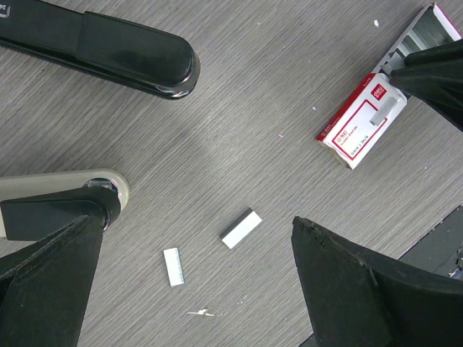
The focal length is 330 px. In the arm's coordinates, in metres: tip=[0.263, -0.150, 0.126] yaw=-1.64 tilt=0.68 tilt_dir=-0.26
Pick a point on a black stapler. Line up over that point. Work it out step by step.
Black stapler: pixel (148, 59)
Going straight down, the gripper lands at: (174, 176)
Offset right in the image ≈ -0.019 m
Offset up in the image ≈ 0.076 m
Image right, in the arm's axes = (cos(yaw), sin(yaw)) = (cos(-1.64), sin(-1.64)) = (-0.069, -0.998)
Image up, in the arm's axes = (-sin(yaw), cos(yaw)) = (0.998, -0.069)
Move = offset right × image right + offset up × image up = -0.019 × (-0.069, -0.998) + 0.076 × (0.998, -0.069) = (0.077, 0.014) m
Target = tip + move = (0.263, -0.150) + (0.077, 0.014) = (0.340, -0.136) m
Length of the move = √(0.077² + 0.014²) = 0.078 m
Lined up to begin with (within 0.02 m)? 0.078 ≥ 0.02, so no
